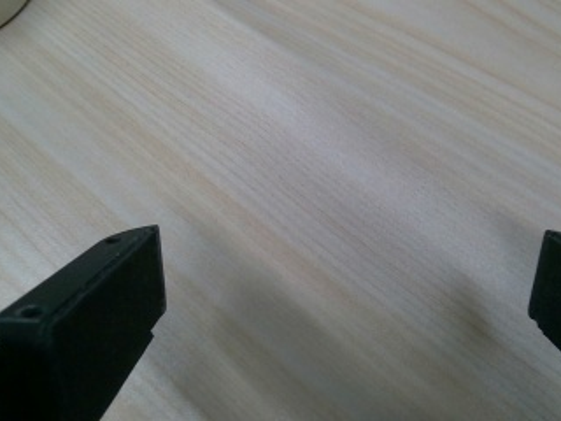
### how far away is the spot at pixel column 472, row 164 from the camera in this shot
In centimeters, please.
12.1

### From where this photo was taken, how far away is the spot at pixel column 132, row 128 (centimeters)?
13.6

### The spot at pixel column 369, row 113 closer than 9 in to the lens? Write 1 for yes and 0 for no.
1

